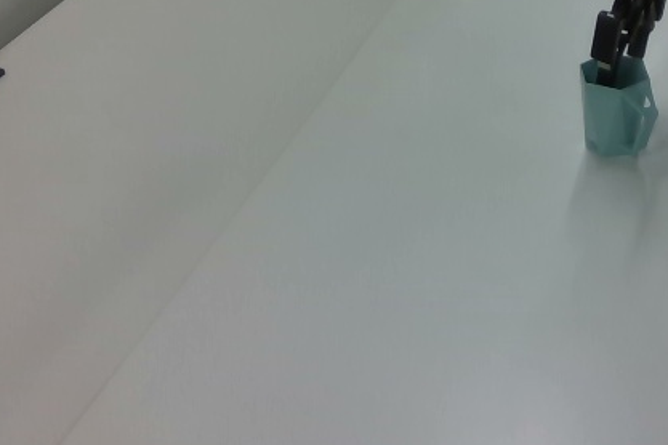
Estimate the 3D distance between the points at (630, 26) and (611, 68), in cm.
5.3
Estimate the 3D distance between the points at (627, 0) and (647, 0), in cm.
4.9
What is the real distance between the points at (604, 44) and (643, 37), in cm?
8.8
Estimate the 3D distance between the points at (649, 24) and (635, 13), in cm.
6.6
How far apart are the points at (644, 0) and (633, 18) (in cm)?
2.9
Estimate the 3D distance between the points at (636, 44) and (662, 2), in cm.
5.9
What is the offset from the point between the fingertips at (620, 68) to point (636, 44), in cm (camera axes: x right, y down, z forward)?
2.3, -3.1, 1.5
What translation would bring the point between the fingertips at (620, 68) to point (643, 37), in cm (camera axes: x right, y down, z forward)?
2.9, -3.8, 0.6
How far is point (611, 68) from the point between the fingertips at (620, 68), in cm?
5.6
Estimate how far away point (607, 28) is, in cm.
109.3
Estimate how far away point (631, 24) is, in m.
1.117
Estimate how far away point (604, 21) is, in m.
1.091
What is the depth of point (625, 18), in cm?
111.0
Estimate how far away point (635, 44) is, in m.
1.206
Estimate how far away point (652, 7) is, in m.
1.135
